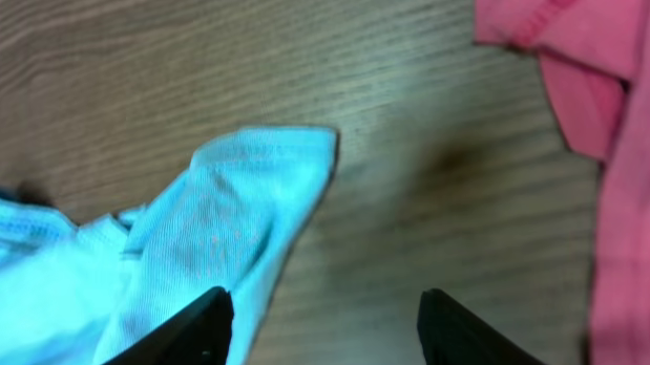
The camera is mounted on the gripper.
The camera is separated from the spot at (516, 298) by 13.5 cm.
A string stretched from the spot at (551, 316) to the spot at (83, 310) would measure 22.0 cm.
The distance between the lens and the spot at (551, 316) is 13.3 cm.
